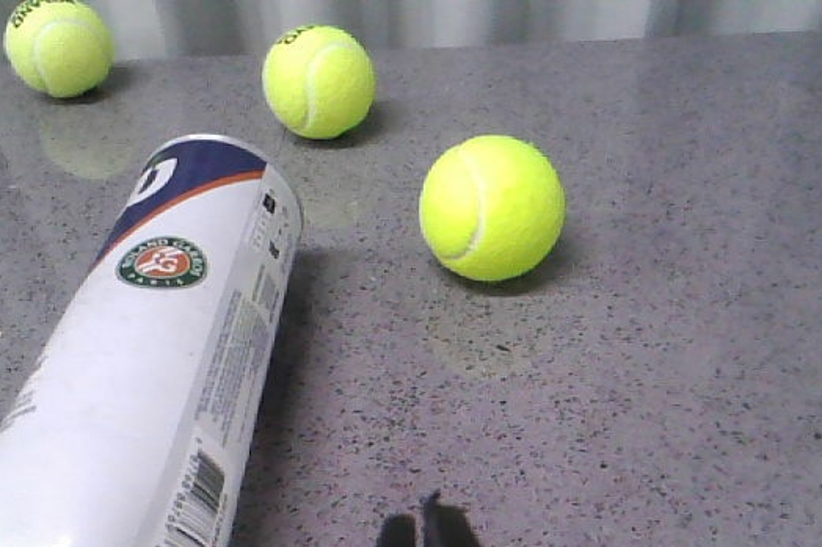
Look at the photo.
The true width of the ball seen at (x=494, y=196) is 6.6 centimetres.
